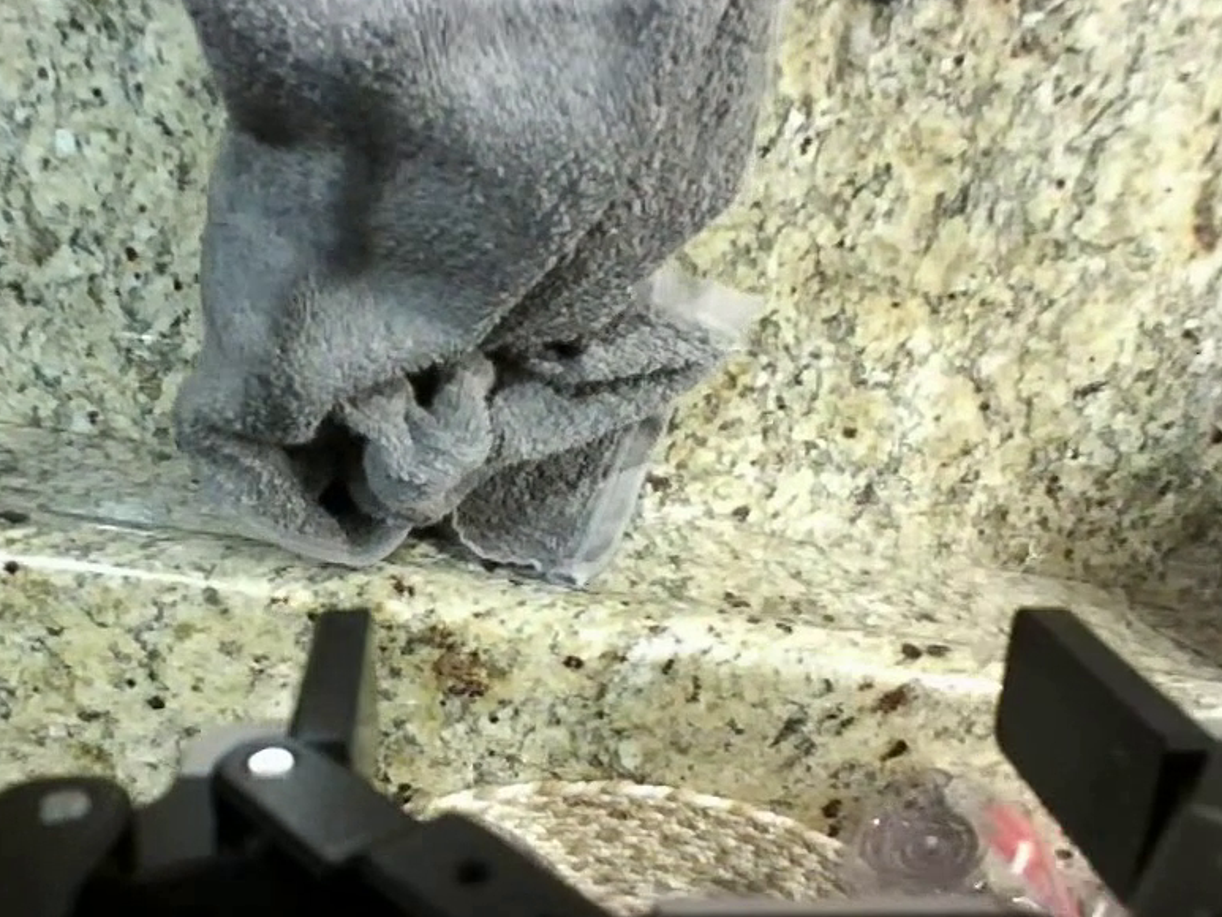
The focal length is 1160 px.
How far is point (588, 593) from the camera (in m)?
0.435
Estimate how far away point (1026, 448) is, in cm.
51.0
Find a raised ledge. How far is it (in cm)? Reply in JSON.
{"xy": [125, 634], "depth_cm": 41.2}
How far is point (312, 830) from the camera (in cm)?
10.5
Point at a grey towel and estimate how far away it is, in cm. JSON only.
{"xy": [473, 207], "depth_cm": 30.6}
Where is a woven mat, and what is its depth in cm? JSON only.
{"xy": [639, 830], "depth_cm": 45.4}
